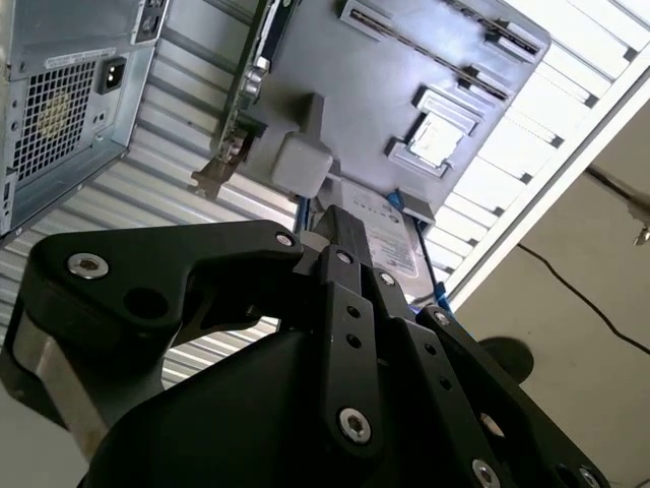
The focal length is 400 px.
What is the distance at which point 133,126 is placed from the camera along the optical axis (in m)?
0.35

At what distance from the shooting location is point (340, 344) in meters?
0.08

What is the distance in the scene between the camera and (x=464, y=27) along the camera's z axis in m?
0.30

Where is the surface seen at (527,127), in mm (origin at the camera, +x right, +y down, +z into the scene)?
(178, -101, 348)

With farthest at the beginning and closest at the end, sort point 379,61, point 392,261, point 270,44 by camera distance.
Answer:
point 379,61 > point 392,261 > point 270,44

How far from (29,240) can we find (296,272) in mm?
423

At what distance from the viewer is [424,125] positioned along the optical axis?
330 millimetres

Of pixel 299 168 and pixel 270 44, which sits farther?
pixel 270 44

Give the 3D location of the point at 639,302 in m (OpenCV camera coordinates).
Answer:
(1.161, 0.218, 1.463)

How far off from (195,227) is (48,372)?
0.04m

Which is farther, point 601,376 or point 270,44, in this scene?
point 601,376

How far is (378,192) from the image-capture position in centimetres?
37.5

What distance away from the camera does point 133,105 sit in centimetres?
33.3

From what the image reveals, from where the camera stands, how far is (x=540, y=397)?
5.803ft

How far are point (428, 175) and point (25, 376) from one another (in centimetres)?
33.4

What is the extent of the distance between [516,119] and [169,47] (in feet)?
0.97

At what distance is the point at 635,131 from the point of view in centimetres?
112.4

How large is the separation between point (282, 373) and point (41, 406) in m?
0.05

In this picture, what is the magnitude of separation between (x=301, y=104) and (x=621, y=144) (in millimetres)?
1204

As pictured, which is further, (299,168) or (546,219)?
(546,219)

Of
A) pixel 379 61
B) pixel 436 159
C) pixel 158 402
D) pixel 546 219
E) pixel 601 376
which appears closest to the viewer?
pixel 158 402

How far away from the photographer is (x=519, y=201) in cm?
38.6

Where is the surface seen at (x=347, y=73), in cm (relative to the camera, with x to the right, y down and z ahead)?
(1.9, -13.5, 32.0)
